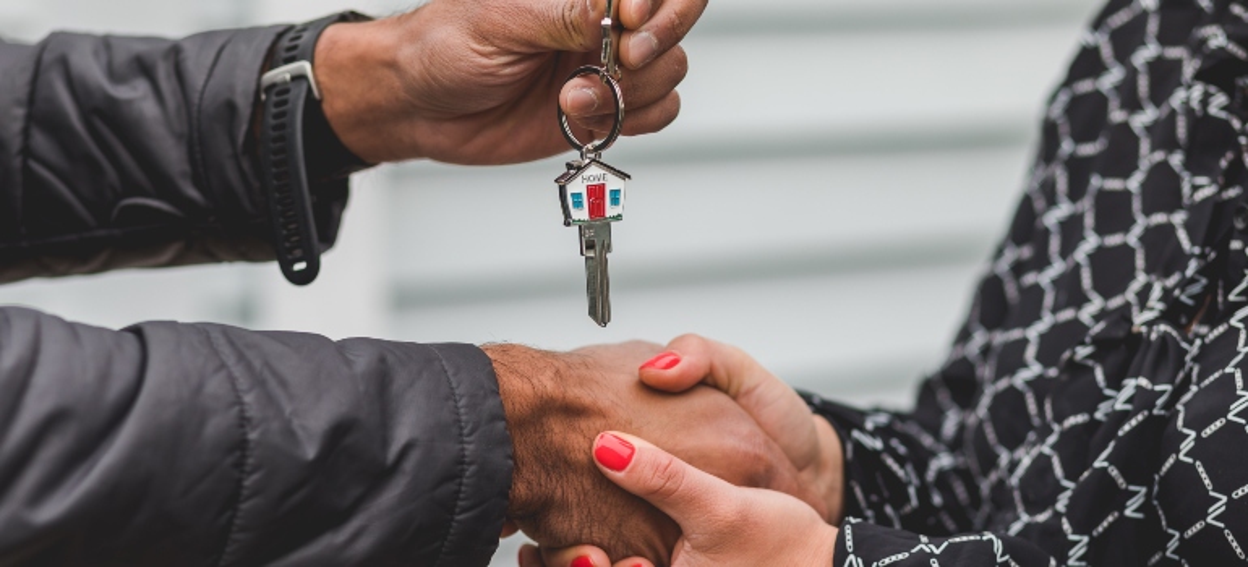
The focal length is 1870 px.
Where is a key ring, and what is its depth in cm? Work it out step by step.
Position in the image: (615, 127)
Endpoints: (589, 157), (603, 68)
Apparent size = √((603 - 589)² + (157 - 68)²) = 90 px
True size ≈ 2.8 cm
Depth = focal length × true size / apparent size = 1870 × 2.8 / 90 = 58.2 cm
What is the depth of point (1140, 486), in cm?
59.3
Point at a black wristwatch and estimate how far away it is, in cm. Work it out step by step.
Position in the image: (299, 148)
Endpoints: (295, 284), (302, 25)
Apparent size = √((302 - 295)² + (284 - 25)²) = 259 px
True size ≈ 9.0 cm
Depth = focal length × true size / apparent size = 1870 × 9.0 / 259 = 65.0 cm
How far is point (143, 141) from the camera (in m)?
0.648
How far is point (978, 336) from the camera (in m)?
0.708
